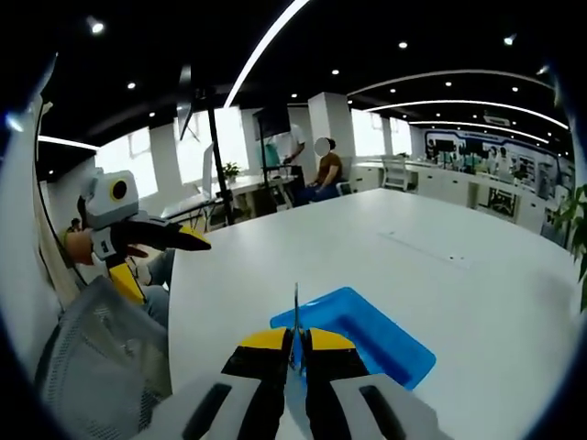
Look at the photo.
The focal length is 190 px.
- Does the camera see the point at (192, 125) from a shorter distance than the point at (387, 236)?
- nope
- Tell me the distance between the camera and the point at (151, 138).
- 283.4 cm
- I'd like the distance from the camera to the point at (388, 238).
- 49.0 cm
